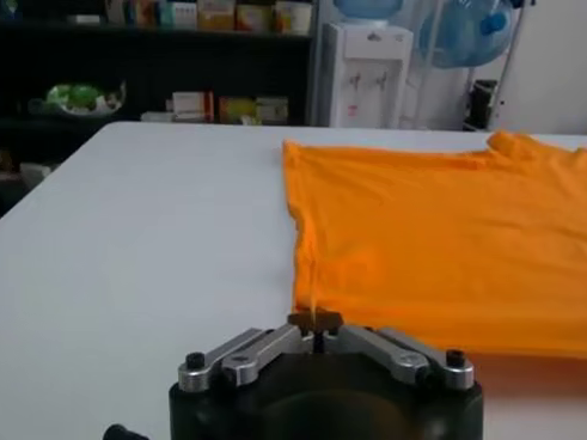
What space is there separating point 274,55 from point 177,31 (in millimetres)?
434

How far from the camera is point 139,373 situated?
9.57 inches

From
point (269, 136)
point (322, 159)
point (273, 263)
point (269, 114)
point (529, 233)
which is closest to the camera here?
point (273, 263)

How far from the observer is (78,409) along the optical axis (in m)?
0.220

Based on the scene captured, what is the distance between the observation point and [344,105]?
1.575 metres

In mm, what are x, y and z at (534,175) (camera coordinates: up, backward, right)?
(62, -543, 333)

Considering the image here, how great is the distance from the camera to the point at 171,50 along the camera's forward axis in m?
1.714

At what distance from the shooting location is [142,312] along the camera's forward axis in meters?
0.288

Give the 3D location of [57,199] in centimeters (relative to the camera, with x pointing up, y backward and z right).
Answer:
(2.3, -42.5, -25.7)

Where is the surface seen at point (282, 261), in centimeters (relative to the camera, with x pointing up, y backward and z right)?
(-3.7, -35.0, -1.0)

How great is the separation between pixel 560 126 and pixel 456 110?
592 millimetres

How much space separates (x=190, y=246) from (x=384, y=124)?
56.12 inches

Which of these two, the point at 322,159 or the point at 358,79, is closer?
the point at 322,159

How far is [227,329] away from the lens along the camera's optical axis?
0.915 feet

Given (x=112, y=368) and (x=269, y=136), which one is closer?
(x=112, y=368)

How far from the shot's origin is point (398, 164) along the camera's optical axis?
542 millimetres

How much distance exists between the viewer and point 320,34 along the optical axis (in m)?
1.634

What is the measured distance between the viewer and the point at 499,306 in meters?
0.305

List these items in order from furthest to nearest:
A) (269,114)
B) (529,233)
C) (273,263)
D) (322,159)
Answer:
1. (269,114)
2. (322,159)
3. (529,233)
4. (273,263)

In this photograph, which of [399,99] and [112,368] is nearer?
[112,368]

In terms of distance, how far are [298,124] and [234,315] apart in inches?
63.19

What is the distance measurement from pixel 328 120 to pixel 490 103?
725mm

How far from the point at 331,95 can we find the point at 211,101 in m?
0.563
